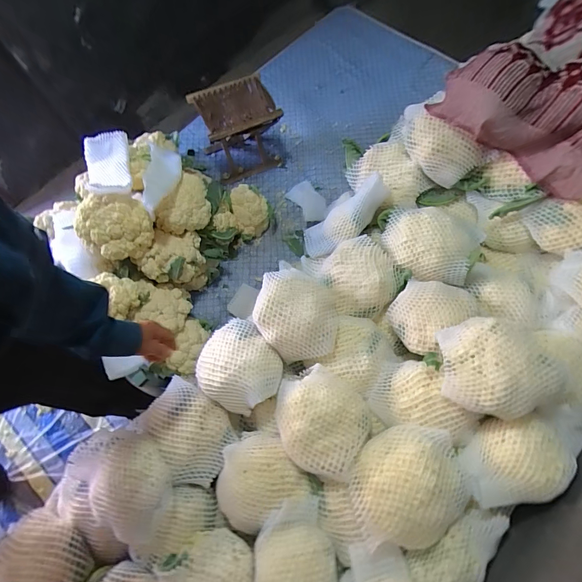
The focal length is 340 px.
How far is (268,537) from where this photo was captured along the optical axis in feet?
2.249

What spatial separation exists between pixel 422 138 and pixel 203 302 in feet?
2.714

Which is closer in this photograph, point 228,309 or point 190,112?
point 228,309

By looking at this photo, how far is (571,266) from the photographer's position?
30.92 inches

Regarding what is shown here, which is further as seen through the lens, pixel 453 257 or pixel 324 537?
pixel 453 257

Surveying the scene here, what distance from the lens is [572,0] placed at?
818mm

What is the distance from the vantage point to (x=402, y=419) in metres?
0.750

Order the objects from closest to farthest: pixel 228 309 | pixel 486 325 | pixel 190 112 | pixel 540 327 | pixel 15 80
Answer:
1. pixel 486 325
2. pixel 540 327
3. pixel 228 309
4. pixel 15 80
5. pixel 190 112

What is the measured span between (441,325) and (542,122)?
0.493 m

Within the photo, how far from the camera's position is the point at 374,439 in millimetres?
726

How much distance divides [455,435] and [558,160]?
0.644 meters

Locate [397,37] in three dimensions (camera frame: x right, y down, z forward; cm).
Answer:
(41.6, -99.0, 132.8)

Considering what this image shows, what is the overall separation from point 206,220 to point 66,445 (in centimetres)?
81.4

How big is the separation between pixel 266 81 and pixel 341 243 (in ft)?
2.908

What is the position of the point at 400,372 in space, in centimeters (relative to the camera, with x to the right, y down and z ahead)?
(25.2, 18.7, 78.1)

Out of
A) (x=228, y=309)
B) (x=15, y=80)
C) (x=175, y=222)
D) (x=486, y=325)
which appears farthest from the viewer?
(x=15, y=80)

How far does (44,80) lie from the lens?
1.357m

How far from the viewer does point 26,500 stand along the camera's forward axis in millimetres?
984

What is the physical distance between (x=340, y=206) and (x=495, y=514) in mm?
797

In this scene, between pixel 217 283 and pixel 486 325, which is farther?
pixel 217 283

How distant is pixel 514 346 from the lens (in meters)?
0.659

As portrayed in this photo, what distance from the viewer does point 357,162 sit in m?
1.001

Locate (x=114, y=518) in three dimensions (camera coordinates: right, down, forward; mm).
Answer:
(-347, 449, 671)
